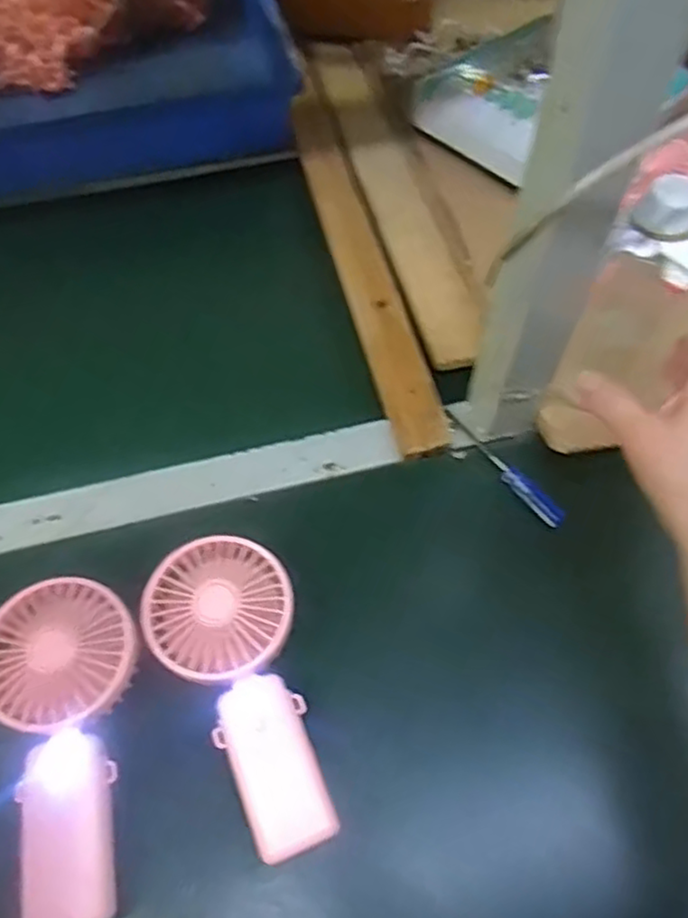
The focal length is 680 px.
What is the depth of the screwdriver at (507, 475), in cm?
50.1
